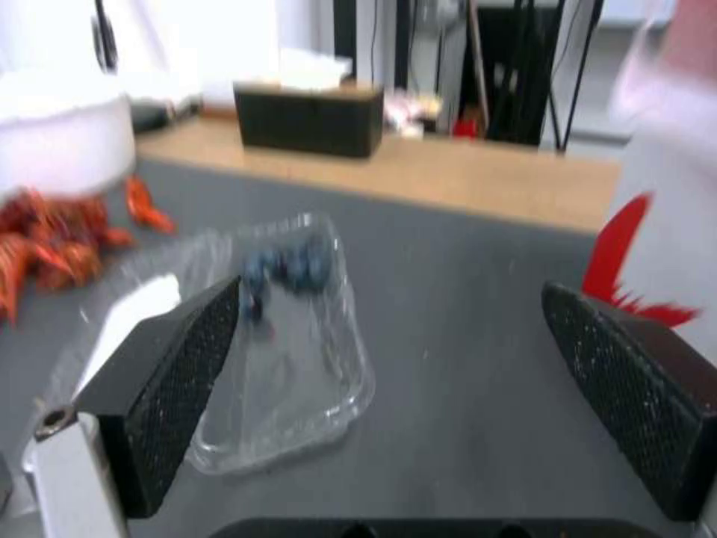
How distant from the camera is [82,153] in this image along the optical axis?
1.474 ft

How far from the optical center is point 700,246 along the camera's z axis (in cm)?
15.5

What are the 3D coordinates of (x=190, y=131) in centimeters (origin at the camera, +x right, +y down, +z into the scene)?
(-32.1, -19.5, 68.2)

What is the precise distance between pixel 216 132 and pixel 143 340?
66.5 centimetres

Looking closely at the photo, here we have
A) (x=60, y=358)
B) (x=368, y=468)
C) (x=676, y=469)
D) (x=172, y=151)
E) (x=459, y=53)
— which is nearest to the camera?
(x=676, y=469)

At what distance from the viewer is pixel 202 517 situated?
0.628 ft

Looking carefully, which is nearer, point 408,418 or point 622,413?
point 622,413

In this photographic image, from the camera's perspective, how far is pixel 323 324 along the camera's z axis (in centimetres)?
30.0

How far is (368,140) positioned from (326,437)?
1.308ft

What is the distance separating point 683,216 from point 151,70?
3.078 feet

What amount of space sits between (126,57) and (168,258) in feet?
2.134

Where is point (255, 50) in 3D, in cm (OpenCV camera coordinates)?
(-19.8, -31.0, 68.0)

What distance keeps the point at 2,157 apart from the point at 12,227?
0.085 metres

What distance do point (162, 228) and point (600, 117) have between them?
2609 mm

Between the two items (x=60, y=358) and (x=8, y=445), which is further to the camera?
(x=60, y=358)

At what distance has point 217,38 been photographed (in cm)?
69.7

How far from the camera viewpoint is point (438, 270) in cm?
35.4

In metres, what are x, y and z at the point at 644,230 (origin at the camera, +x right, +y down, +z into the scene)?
(0.159, -0.016, 0.201)

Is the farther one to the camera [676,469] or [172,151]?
[172,151]

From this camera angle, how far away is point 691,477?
0.227 ft

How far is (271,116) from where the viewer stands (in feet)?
1.857

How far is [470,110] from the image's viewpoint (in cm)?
231.3

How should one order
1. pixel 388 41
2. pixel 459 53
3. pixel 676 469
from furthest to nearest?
1. pixel 459 53
2. pixel 388 41
3. pixel 676 469
